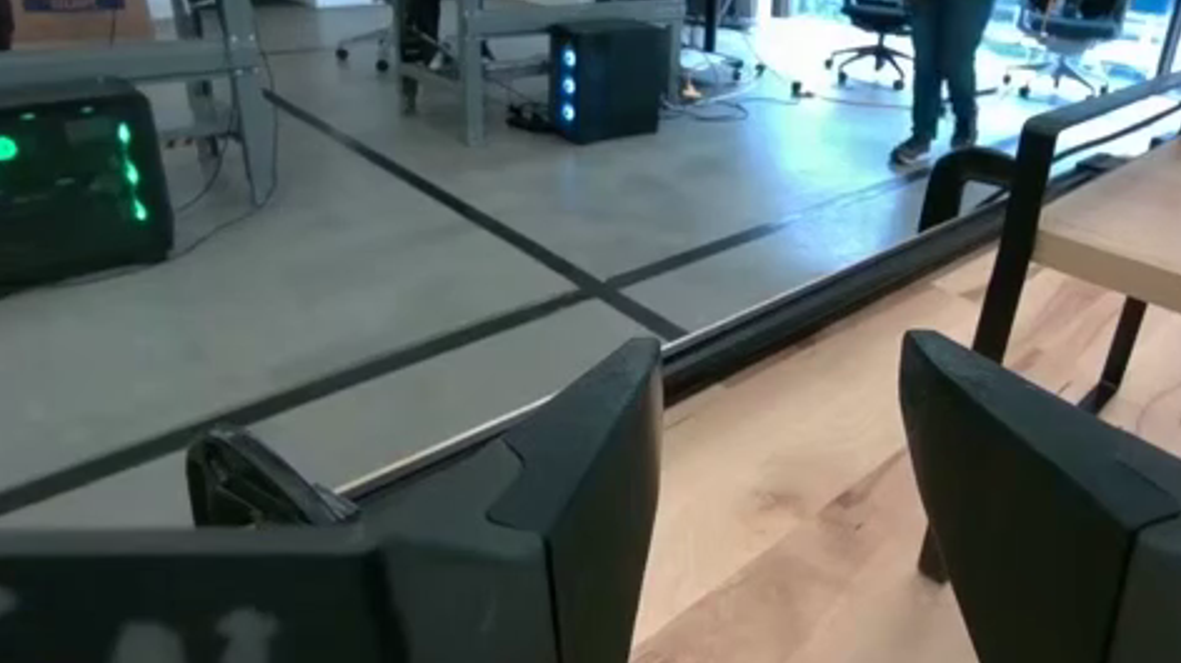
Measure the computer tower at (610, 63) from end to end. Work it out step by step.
Actual span ≈ 49.7 cm
Edge pixels: (610, 21), (610, 138)
Span in pixels = 138 - 21 = 117 px
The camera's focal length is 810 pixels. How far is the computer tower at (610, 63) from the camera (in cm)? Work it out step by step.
Depth = focal length × actual span / span in pixels = 810 × 49.7 / 117 = 344.1 cm
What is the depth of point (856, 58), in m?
4.81
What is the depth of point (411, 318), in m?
2.08
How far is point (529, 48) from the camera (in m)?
3.66
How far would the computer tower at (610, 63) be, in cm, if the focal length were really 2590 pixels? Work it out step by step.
Depth = focal length × actual span / span in pixels = 2590 × 49.7 / 117 = 1100.2 cm
